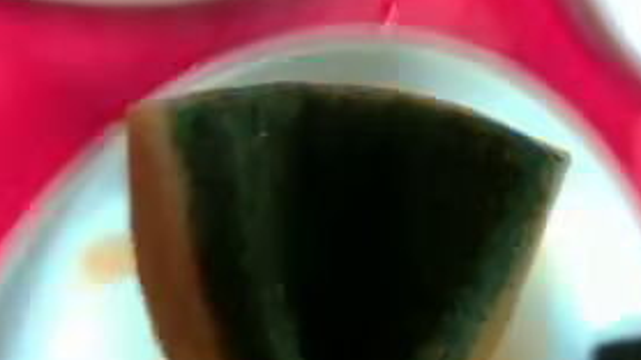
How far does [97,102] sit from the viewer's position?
0.143 metres

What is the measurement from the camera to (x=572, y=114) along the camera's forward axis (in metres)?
0.213

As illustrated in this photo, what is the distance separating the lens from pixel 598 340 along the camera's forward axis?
0.674ft

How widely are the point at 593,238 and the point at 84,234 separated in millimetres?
135

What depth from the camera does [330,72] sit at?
6.42 inches

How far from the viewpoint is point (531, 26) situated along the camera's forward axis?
0.204 meters

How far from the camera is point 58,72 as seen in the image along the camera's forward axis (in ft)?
0.457

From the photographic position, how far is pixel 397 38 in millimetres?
180

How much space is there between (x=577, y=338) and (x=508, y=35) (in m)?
0.084

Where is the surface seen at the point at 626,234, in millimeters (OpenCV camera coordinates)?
(86, 15, 208)

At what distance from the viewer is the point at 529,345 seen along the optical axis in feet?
0.642

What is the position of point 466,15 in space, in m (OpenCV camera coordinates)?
(0.038, -0.042, 0.192)

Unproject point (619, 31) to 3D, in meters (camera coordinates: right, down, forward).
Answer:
(0.084, -0.042, 0.208)

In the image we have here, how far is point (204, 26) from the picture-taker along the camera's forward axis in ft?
0.505

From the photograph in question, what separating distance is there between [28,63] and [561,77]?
14.2 centimetres
